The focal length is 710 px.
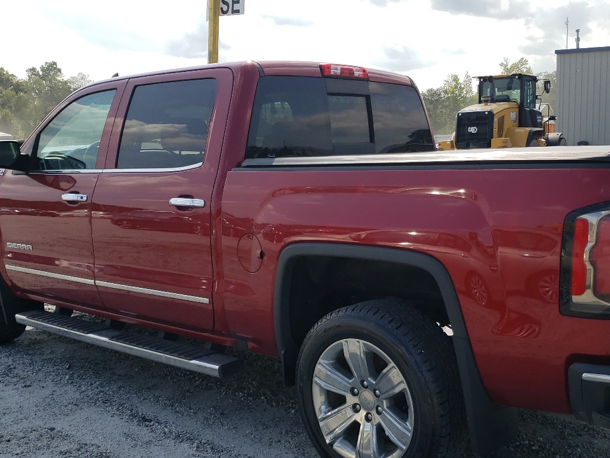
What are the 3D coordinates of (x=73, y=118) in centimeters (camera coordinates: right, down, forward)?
(-156, -75, 500)

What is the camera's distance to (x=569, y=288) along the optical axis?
2.49 metres

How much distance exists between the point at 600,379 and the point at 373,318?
3.31 ft

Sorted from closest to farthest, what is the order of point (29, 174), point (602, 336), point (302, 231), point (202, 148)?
point (602, 336) < point (302, 231) < point (202, 148) < point (29, 174)

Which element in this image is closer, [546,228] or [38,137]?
[546,228]

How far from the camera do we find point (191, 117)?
4115 mm

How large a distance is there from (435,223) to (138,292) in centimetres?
215

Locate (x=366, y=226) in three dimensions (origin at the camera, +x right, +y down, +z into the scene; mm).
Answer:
(268, -11, 3082)

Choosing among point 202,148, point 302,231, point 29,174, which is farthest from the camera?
point 29,174

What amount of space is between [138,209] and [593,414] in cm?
273

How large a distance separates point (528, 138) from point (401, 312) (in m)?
19.1

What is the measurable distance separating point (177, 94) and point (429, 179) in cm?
193

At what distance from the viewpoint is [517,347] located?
2.67m

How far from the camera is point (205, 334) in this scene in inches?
160

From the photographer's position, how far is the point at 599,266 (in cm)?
242

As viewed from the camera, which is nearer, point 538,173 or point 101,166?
point 538,173

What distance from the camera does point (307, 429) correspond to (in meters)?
3.44

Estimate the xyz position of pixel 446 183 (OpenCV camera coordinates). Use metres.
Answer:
(0.57, -0.18, 2.82)

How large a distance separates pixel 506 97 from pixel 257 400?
20.1 m

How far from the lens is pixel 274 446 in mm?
3782

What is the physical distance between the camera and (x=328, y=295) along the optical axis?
377 cm

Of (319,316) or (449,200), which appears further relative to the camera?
(319,316)

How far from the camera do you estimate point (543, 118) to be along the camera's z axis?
2699 centimetres
